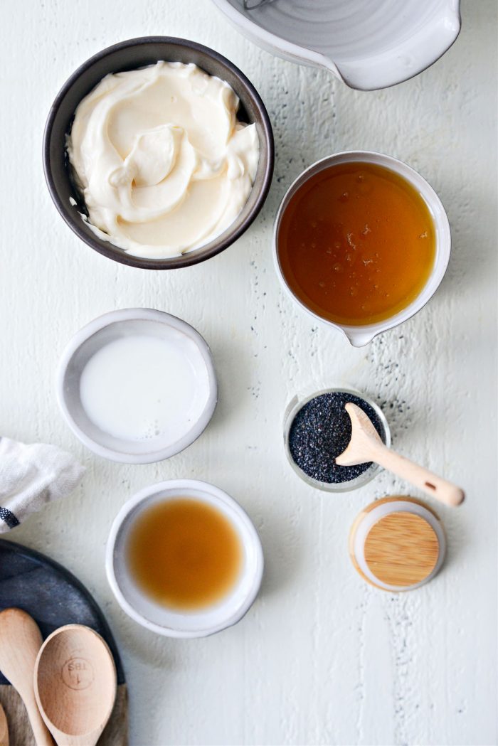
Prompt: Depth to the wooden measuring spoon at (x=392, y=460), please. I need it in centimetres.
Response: 58.5 centimetres.

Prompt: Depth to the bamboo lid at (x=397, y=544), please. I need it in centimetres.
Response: 63.6 centimetres.

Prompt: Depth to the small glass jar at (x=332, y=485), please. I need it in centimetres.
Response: 63.8 centimetres.

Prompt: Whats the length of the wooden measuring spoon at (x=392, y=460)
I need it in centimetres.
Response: close to 8.1 centimetres

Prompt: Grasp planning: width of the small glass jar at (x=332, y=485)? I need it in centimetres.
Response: Best guess: 6.2 centimetres.

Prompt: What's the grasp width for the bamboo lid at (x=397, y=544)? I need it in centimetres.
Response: Maybe 5.6 centimetres.

